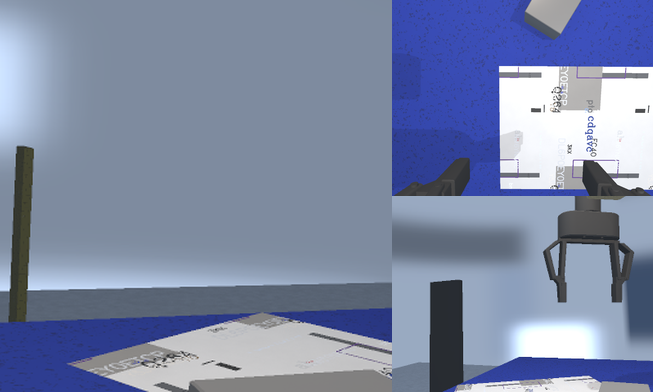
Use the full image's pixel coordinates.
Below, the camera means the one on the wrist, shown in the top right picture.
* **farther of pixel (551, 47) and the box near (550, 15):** Pixel (551, 47)
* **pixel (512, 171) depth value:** 35 centimeters
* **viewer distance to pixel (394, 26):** 32 centimeters
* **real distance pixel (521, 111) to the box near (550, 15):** 15 centimeters
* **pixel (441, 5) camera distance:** 31 centimeters
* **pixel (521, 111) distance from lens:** 33 centimeters
